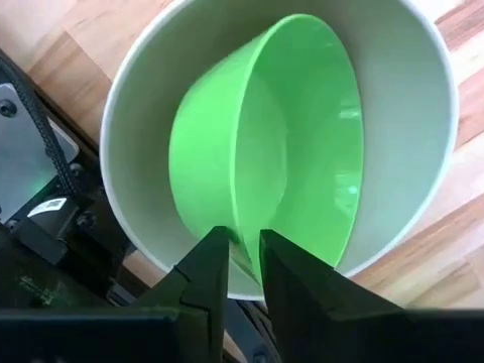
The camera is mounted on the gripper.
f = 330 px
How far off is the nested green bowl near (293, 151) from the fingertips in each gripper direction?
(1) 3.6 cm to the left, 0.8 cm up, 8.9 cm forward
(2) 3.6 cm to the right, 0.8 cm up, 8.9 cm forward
(2) 3.6 cm to the right, 0.8 cm up, 8.9 cm forward
